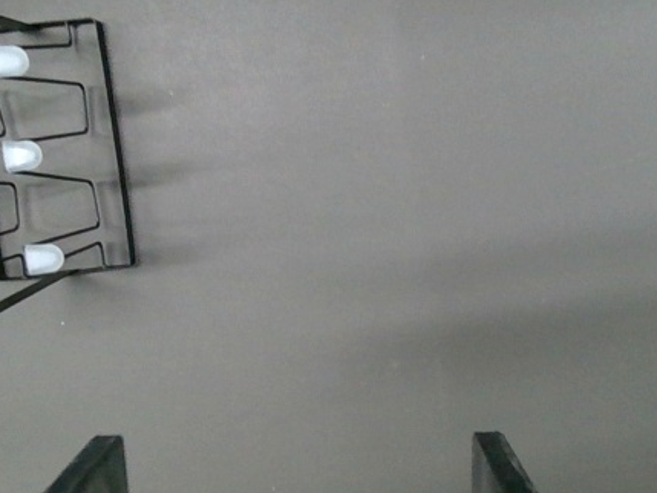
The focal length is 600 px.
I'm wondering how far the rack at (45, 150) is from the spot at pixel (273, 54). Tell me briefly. Estimated: 9.1 in.
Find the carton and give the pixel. The camera can't see the carton from here.
